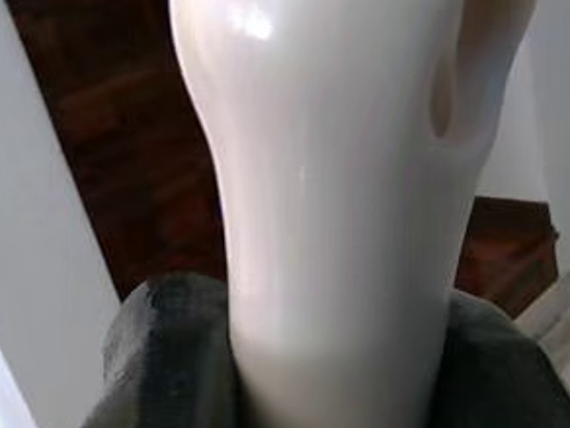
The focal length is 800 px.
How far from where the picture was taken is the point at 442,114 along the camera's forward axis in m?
0.063

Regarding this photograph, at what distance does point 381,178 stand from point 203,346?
22mm

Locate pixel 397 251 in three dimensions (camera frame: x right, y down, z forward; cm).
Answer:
(0.9, 0.3, 6.4)

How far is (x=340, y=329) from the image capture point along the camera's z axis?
0.067 meters

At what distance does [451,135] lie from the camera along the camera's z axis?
0.214 feet

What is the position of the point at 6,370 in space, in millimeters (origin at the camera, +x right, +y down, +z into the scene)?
(-293, 164, 822)

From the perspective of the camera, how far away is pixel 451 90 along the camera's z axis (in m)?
0.063

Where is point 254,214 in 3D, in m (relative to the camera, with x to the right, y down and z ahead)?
(-0.003, 0.000, 0.067)

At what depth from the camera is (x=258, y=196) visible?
0.214 feet

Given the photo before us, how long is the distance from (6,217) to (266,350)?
31.23 inches

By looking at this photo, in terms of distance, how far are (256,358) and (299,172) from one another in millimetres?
18

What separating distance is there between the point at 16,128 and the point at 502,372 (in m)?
0.804

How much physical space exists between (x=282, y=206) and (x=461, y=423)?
0.025 meters

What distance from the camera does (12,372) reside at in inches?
32.30

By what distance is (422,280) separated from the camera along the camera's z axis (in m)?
0.068

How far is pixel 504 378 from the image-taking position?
70mm

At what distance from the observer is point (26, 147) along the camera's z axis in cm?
81.9

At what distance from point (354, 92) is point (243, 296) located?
0.022m
